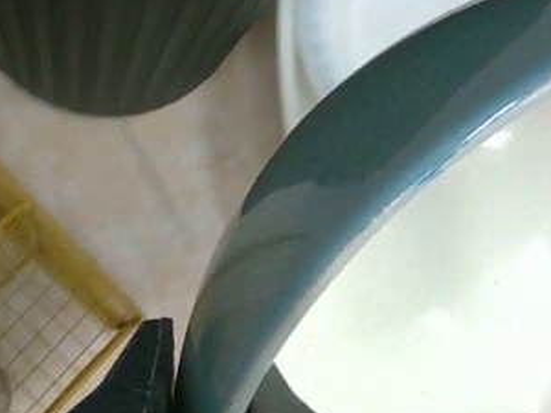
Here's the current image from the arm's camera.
Relative to the camera, the point at 550,257 sits at a depth of 19 cm.
A straight line from the point at 26,72 to the point at 101,116 would be 7 cm long.
Seen from the camera, the point at 67,70 lies at a depth of 41 cm.
Measured from the camera, the point at 272,147 is 53 cm away.
The actual distance between the point at 43,171 and the point at 67,70 is close to 10 cm.
Looking through the camera, the point at 158,131 is about 51 cm away.
Looking through the camera, the point at 43,171 is about 49 cm away.
